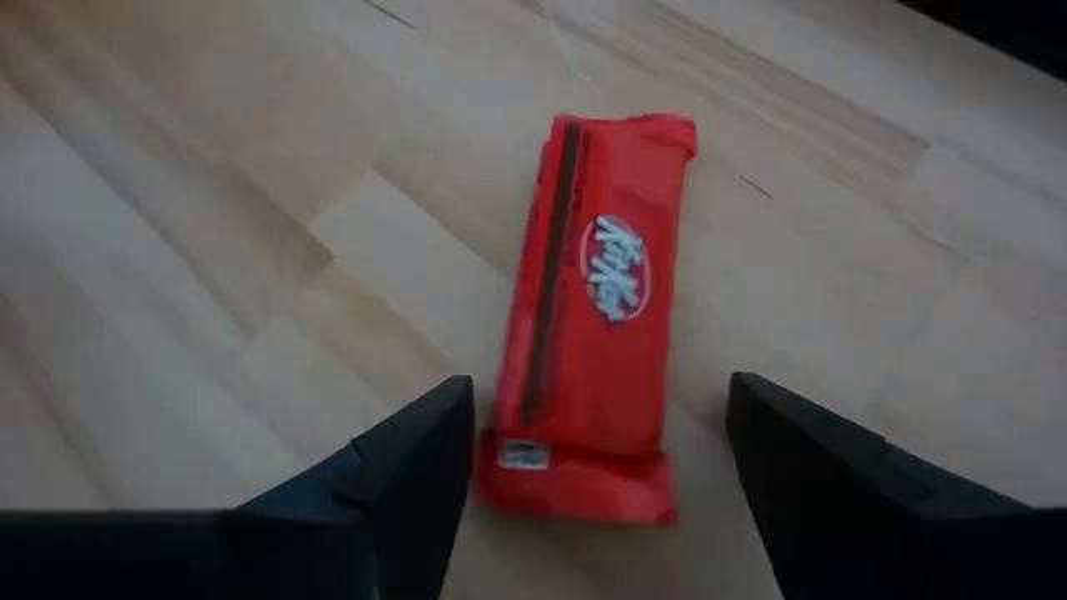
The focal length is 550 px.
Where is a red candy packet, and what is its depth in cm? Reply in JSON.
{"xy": [572, 459], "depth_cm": 9.9}
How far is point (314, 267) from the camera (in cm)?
12.7
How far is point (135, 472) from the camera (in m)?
0.111
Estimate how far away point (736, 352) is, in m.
0.114
